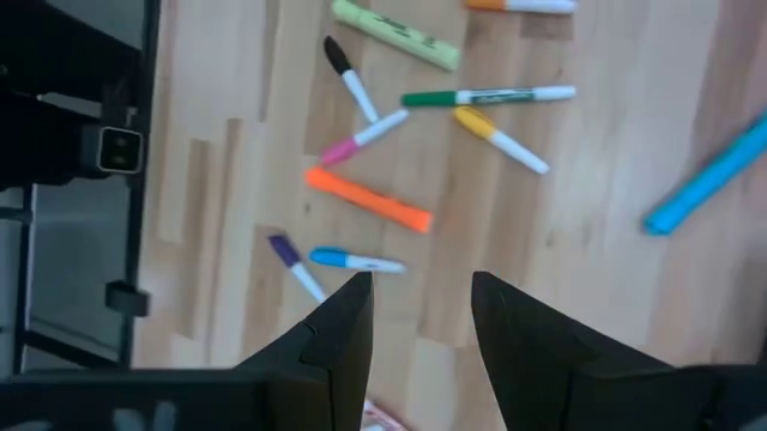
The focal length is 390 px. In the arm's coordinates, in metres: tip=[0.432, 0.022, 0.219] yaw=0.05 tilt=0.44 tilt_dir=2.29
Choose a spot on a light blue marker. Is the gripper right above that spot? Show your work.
Light blue marker: at (741, 155)
Going straight down, the gripper lands at: (473, 235)
Gap right in the image ~ 0.178 m
Gap up in the image ~ 0.060 m
Image right, in the arm's axes = (cos(yaw), sin(yaw)) = (cos(0.05), sin(0.05)) = (0.999, 0.050)
Image up, in the arm's axes = (-sin(yaw), cos(yaw)) = (-0.050, 0.999)
Move = gap right * image right + gap up * image up = 0.178 * (0.999, 0.050) + 0.060 * (-0.050, 0.999) = (0.175, 0.069) m
Target = tip + move = (0.432, 0.022) + (0.175, 0.069) = (0.607, 0.091) m
Distance to move = sqrt(0.175**2 + 0.069**2) = 0.188 m
Lined up (within 0.02 m)? 0.188 >= 0.02, so no
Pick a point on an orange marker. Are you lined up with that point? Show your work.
Orange marker: at (414, 217)
Going straight down, the gripper lands at: (473, 235)
Gap right in the image ~ -0.048 m
Gap up in the image ~ 0.015 m
Image right, in the arm's axes = (cos(yaw), sin(yaw)) = (cos(0.05), sin(0.05)) = (0.999, 0.050)
Image up, in the arm's axes = (-sin(yaw), cos(yaw)) = (-0.050, 0.999)
Move = gap right * image right + gap up * image up = -0.048 * (0.999, 0.050) + 0.015 * (-0.050, 0.999) = (-0.049, 0.013) m
Target = tip + move = (0.432, 0.022) + (-0.049, 0.013) = (0.383, 0.035) m
Distance to move = sqrt((-0.049)**2 + 0.013**2) = 0.051 m
Lined up (within 0.02 m)? 0.051 >= 0.02, so no
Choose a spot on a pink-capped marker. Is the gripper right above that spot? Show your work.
Pink-capped marker: at (348, 147)
Going straight down, the gripper lands at: (473, 235)
Gap right in the image ~ -0.108 m
Gap up in the image ~ 0.076 m
Image right, in the arm's axes = (cos(yaw), sin(yaw)) = (cos(0.05), sin(0.05)) = (0.999, 0.050)
Image up, in the arm's axes = (-sin(yaw), cos(yaw)) = (-0.050, 0.999)
Move = gap right * image right + gap up * image up = -0.108 * (0.999, 0.050) + 0.076 * (-0.050, 0.999) = (-0.112, 0.071) m
Target = tip + move = (0.432, 0.022) + (-0.112, 0.071) = (0.320, 0.093) m
Distance to move = sqrt((-0.112)**2 + 0.071**2) = 0.133 m
Lined up (within 0.02 m)? 0.133 >= 0.02, so no
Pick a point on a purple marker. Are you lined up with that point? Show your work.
Purple marker: at (283, 247)
Going straight down, the gripper lands at: (473, 235)
Gap right in the image ~ -0.175 m
Gap up in the image ~ -0.015 m
Image right, in the arm's axes = (cos(yaw), sin(yaw)) = (cos(0.05), sin(0.05)) = (0.999, 0.050)
Image up, in the arm's axes = (-sin(yaw), cos(yaw)) = (-0.050, 0.999)
Move = gap right * image right + gap up * image up = -0.175 * (0.999, 0.050) + (-0.015) * (-0.050, 0.999) = (-0.174, -0.024) m
Target = tip + move = (0.432, 0.022) + (-0.174, -0.024) = (0.258, -0.002) m
Distance to move = sqrt((-0.174)**2 + (-0.024)**2) = 0.176 m
Lined up (within 0.02 m)? 0.176 >= 0.02, so no
